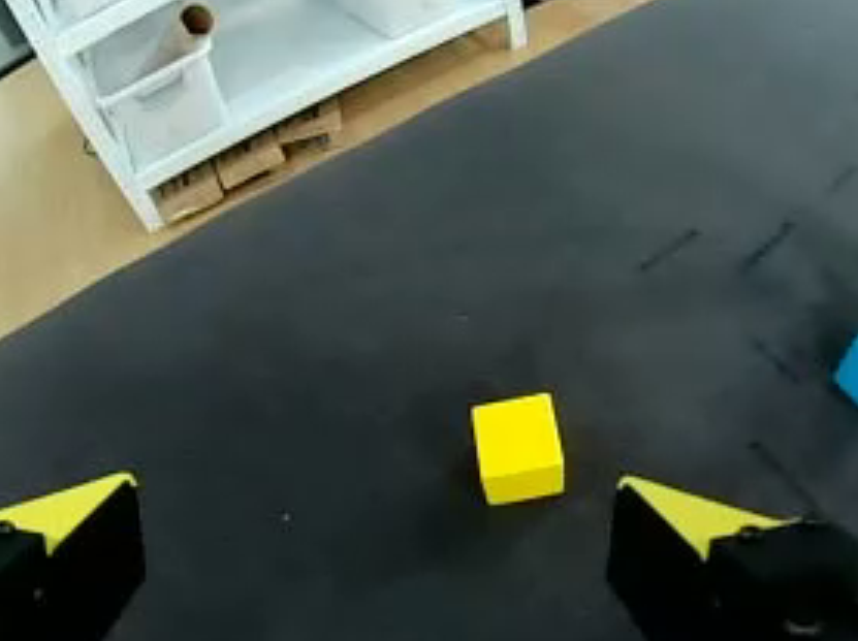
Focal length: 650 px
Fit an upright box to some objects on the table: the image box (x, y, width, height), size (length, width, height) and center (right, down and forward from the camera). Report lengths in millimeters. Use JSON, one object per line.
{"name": "yellow cube", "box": [471, 393, 93, 112], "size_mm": [30, 30, 30], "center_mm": [34, 52, 243]}

